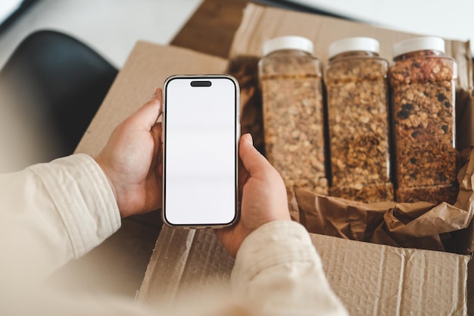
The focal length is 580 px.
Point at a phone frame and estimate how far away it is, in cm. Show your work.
Pixel: (235, 148)
Endpoints: (199, 227), (202, 74)
Size in the image = √((202 − 199)² + (227 − 74)²) = 153 px
Physical size ≈ 15.8 cm
Depth = focal length × physical size / size in the image = 580 × 15.8 / 153 = 59.9 cm
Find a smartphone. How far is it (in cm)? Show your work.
Pixel: (200, 151)
Endpoints: (200, 226), (203, 75)
Size in the image = √((203 − 200)² + (226 − 75)²) = 151 px
Physical size ≈ 15.5 cm
Depth = focal length × physical size / size in the image = 580 × 15.5 / 151 = 59.5 cm
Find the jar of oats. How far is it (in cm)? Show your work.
Pixel: (423, 120)
Endpoints: (420, 37), (428, 201)
Size in the image = √((428 − 420)² + (201 − 37)²) = 164 px
Physical size ≈ 18.4 cm
Depth = focal length × physical size / size in the image = 580 × 18.4 / 164 = 65.1 cm
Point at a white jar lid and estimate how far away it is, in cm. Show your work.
Pixel: (288, 45)
Endpoints: (263, 45), (312, 43)
Size in the image = √((312 − 263)² + (45 − 43)²) = 49 px
Physical size ≈ 5.7 cm
Depth = focal length × physical size / size in the image = 580 × 5.7 / 49 = 67.5 cm
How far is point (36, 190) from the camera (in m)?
0.55
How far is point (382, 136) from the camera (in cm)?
66.7
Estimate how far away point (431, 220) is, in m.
0.59
